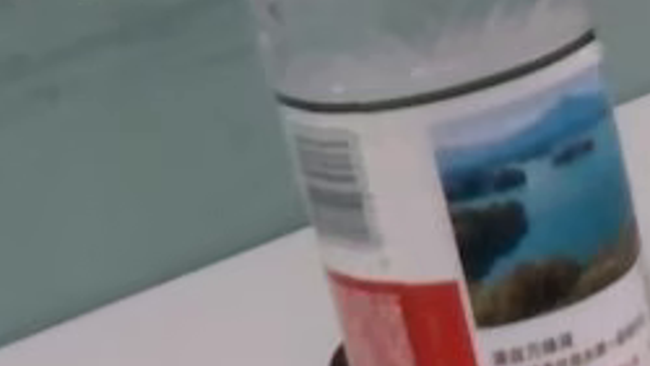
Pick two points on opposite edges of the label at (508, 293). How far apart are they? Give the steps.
True span: about 5.7 cm
Opposite edges: (345, 327), (641, 267)
Apparent span = sqrt((641 - 345)^2 + (327 - 267)^2) = 302 px
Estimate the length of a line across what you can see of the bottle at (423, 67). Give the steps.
True span: about 5.9 cm
Opposite edges: (279, 100), (591, 30)
Apparent span = sqrt((591 - 279)^2 + (100 - 30)^2) = 320 px
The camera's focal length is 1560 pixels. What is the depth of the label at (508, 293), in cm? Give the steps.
Depth = focal length * true span / apparent span = 1560 * 5.7 / 302 = 29.4 cm
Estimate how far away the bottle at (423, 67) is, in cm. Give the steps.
Depth = focal length * true span / apparent span = 1560 * 5.9 / 320 = 28.8 cm
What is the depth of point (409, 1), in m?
0.28
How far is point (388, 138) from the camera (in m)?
0.29
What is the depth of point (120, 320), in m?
0.58
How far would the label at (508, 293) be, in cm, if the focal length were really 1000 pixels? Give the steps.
Depth = focal length * true span / apparent span = 1000 * 5.7 / 302 = 18.9 cm
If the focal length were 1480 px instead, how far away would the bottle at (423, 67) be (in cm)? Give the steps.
Depth = focal length * true span / apparent span = 1480 * 5.9 / 320 = 27.3 cm
